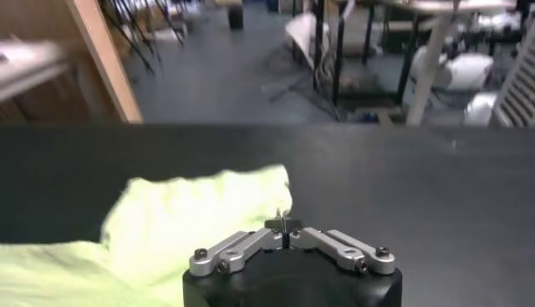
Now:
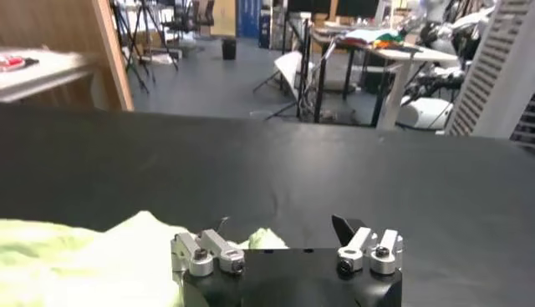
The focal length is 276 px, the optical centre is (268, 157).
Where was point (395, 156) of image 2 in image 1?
[483, 178]
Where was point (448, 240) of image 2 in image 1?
out of view
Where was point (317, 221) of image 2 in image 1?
out of view
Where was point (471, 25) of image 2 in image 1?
out of view
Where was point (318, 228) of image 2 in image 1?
out of view
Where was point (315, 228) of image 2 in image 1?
out of view
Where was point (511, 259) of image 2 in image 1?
out of view
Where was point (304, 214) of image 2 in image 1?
out of view
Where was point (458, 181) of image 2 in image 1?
out of view
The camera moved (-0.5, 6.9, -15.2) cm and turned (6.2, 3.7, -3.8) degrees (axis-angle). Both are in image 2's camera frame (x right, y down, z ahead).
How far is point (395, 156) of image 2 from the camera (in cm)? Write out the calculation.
Same point in image 1: (483, 178)
Lens distortion: small
With the camera's turn undone = (483, 178) rotated by (-6.2, -3.7, 3.8) degrees = (456, 220)
Disparity in y = 220 − 156 = 64 px
Pixels from centre = 220 − 157 = 63 px
Depth = (focal length × move down − pixels from centre × move ahead) ÷ disparity = (276 × 6.9 − 63 × (-15.2)) ÷ 64 = (1904.4 − (-957.6)) ÷ 64 = 2862 ÷ 64 = 44.7 cm
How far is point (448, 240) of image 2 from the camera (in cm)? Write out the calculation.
Same point in image 1: out of view, so can't triangulate
Depth by eye ≈ 29.2 cm
